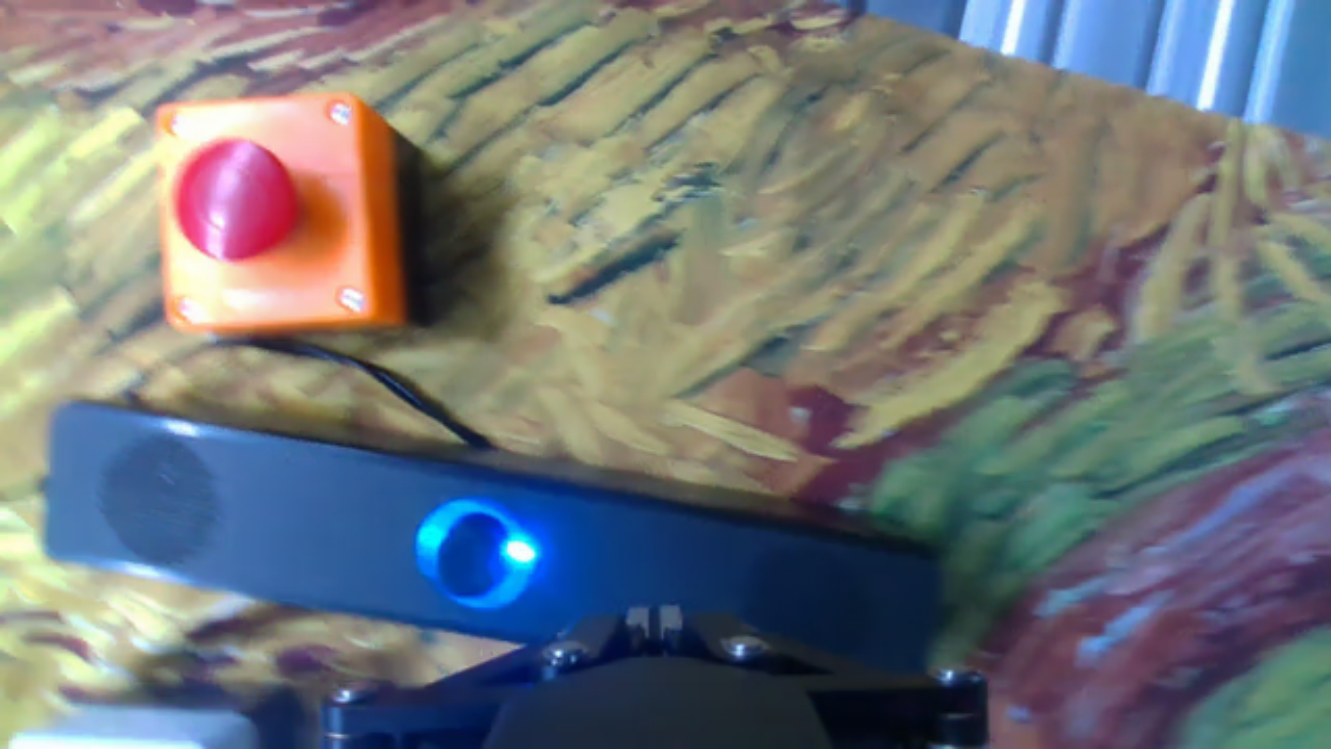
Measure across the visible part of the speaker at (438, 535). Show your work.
Real size ≈ 31.6 cm
Endpoints: (51, 472), (935, 616)
Apparent size = √((935 - 51)² + (616 - 472)²) = 896 px
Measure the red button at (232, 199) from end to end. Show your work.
Real size ≈ 3.9 cm
Endpoints: (178, 218), (292, 180)
Apparent size = √((292 - 178)² + (218 - 180)²) = 120 px
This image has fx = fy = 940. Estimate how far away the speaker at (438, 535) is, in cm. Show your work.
Depth = focal length × real size / apparent size = 940 × 31.6 / 896 = 33.2 cm
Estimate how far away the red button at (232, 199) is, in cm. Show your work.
Depth = focal length × real size / apparent size = 940 × 3.9 / 120 = 30.6 cm
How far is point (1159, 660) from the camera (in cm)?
36.8
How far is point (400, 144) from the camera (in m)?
0.367
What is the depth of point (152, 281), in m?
0.393
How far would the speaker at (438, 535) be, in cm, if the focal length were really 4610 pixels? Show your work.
Depth = focal length × real size / apparent size = 4610 × 31.6 / 896 = 162.6 cm
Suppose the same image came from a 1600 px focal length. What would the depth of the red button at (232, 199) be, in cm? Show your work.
Depth = focal length × real size / apparent size = 1600 × 3.9 / 120 = 52.0 cm
